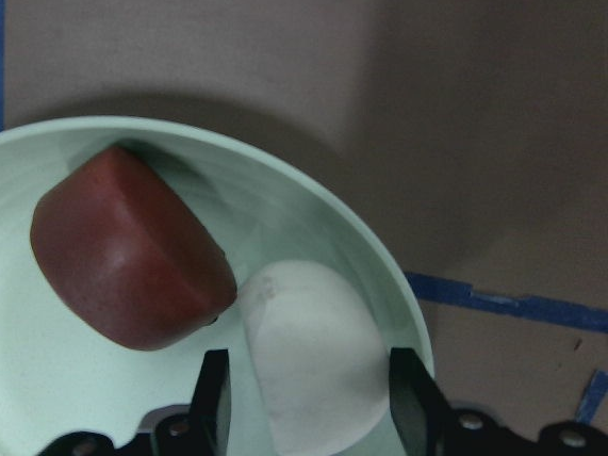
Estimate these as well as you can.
### Can I get the width of the reddish-brown flat-topped bun at (130, 254)?
A) 0.120 meters
B) 0.058 meters
C) 0.248 meters
D) 0.028 meters
B

### How far is the white bean-shaped bun at (315, 372) from me, looking through this camera?
A) 0.303 meters
B) 0.071 meters
C) 0.147 meters
C

